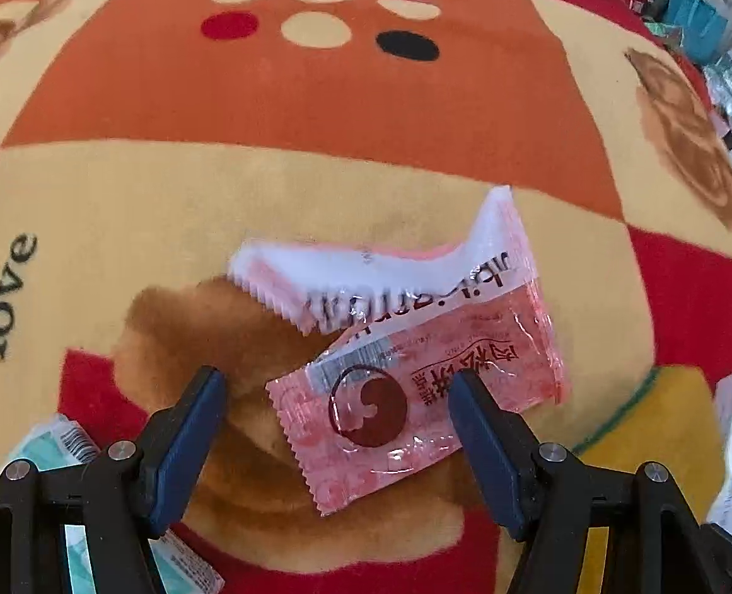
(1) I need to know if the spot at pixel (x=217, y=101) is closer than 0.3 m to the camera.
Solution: yes
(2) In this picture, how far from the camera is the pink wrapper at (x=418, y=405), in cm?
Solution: 10.9 cm
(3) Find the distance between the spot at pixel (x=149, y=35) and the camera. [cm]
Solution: 16.3 cm
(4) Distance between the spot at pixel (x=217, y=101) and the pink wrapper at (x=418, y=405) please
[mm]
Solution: 151 mm
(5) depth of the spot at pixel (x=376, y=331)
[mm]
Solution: 108 mm
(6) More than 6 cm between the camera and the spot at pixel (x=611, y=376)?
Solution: yes
